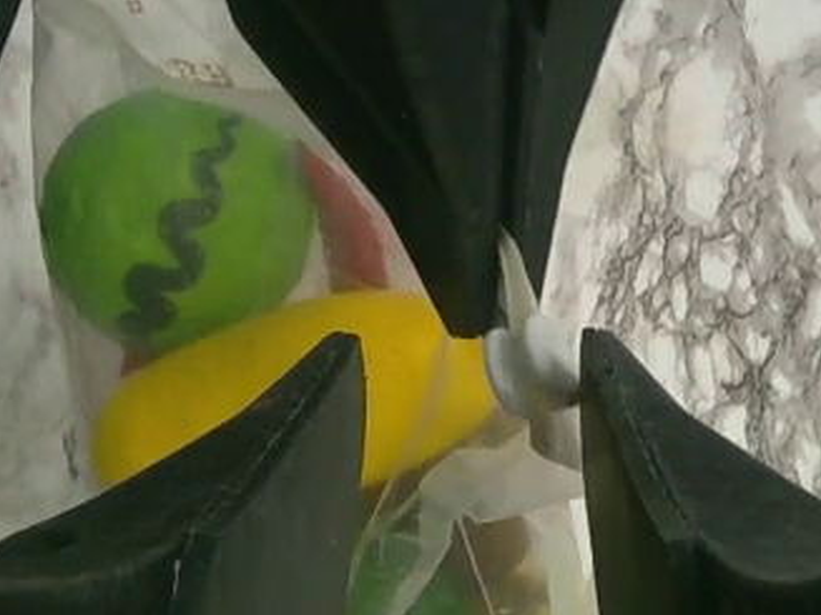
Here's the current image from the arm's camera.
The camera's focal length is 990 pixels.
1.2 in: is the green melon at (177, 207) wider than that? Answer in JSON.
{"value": true}
